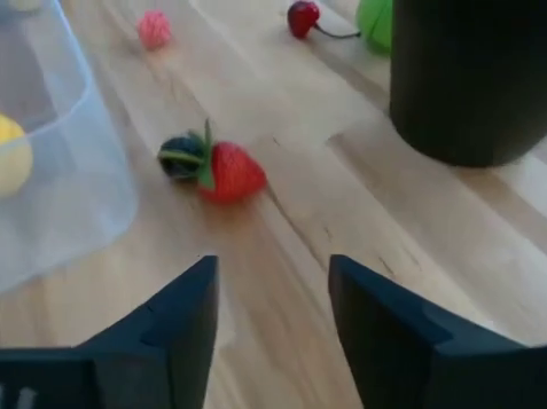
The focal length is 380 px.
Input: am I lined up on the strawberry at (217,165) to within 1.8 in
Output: Yes
